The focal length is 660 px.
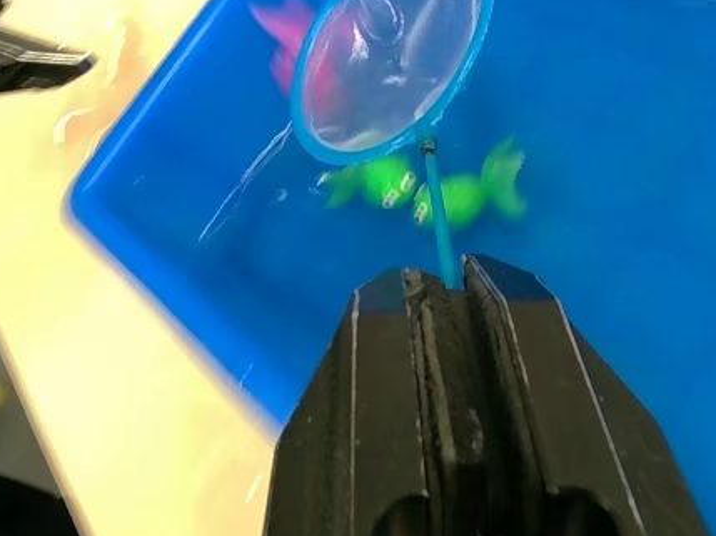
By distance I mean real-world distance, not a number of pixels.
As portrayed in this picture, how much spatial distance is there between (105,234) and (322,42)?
0.333 feet

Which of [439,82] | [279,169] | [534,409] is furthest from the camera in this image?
[279,169]

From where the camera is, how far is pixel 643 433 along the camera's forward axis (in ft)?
0.201

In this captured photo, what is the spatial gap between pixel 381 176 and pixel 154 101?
0.278 feet

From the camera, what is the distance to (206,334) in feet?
0.629

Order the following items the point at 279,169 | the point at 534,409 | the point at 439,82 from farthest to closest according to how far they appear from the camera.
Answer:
the point at 279,169 > the point at 439,82 > the point at 534,409

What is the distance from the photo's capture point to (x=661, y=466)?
0.194ft

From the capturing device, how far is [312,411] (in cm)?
6.6

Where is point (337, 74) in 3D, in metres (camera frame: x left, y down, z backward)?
(0.006, -0.061, -0.203)

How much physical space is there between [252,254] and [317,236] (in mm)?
31

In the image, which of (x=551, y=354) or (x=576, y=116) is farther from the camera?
(x=576, y=116)

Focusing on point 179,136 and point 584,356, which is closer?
point 584,356

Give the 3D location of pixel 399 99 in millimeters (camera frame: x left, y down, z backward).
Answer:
(-12, -49, -186)

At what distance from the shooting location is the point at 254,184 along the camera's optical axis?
26.7cm

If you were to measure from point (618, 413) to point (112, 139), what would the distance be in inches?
8.35

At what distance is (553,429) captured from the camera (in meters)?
0.060

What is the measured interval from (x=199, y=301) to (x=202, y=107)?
8.0 cm

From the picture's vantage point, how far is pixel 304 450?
0.064 metres

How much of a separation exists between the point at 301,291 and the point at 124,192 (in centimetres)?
7.3

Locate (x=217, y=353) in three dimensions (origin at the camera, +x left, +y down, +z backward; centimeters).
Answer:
(3.9, 2.3, -18.6)

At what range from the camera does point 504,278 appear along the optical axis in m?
0.080

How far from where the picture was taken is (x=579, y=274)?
0.634ft
